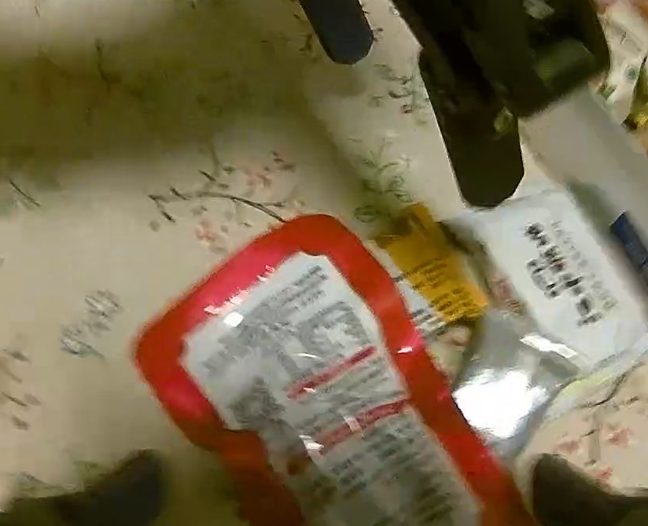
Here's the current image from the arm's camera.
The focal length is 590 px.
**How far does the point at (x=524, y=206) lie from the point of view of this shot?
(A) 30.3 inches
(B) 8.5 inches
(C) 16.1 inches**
B

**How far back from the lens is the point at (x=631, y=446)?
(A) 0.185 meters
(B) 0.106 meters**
A

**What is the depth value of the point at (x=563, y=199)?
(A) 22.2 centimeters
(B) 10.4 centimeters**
A

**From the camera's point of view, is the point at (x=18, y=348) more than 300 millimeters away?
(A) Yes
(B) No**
B

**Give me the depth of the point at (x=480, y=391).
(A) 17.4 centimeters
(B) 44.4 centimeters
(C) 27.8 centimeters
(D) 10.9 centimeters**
A

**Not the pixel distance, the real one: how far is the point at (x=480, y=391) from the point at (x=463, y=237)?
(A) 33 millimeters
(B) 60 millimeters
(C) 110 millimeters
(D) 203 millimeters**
B

